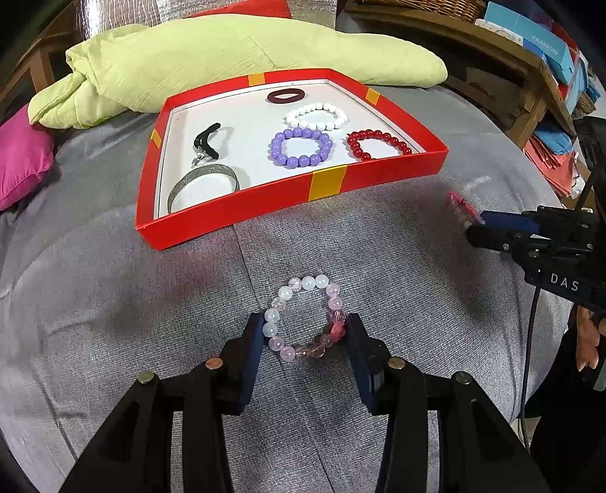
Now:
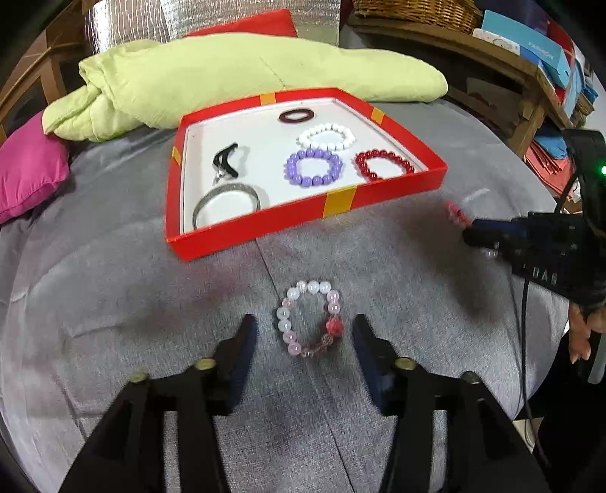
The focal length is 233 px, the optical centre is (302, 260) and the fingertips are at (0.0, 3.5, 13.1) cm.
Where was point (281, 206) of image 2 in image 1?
[260, 186]
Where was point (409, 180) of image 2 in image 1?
[405, 162]
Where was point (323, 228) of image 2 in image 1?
[309, 212]
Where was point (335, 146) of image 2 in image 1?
[326, 126]
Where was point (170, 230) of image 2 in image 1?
[141, 216]
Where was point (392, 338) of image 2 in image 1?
[384, 338]
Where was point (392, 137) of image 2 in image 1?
[387, 118]
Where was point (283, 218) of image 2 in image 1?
[263, 201]
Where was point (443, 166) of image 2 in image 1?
[443, 149]
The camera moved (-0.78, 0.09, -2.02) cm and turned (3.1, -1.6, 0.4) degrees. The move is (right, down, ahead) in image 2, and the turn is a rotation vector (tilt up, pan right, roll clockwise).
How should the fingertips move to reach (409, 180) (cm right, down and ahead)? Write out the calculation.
In image 1: (405, 162)
Lens distortion: too large to triangulate
Depth by eye: about 18.6 cm
Right of the camera: about 9.7 cm
Down from the camera: about -7.2 cm
Offset = (right, down, depth) - fingertips = (9.7, -7.2, 18.6) - (0.0, 3.5, 13.1) = (9.7, -10.7, 5.5) cm
Between the fingers? no
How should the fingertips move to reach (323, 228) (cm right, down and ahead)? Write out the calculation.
In image 1: (309, 212)
Lens distortion: small
With the camera's turn undone = (309, 212) rotated by (-3.1, 1.6, -0.4) degrees = (315, 225)
Disparity in x = 315 - 323 = -8 px, too small to triangulate
Depth by eye: about 18.4 cm
Right of the camera = (x - centre x) * depth / focal length = (323 - 302) * 18.4 / 233 = 1.7 cm
Down from the camera = (y - centre y) * depth / focal length = (228 - 260) * 18.4 / 233 = -2.5 cm
Offset = (right, down, depth) - fingertips = (1.7, -2.5, 18.4) - (0.0, 3.5, 13.1) = (1.7, -6.0, 5.3) cm
Between the fingers? no
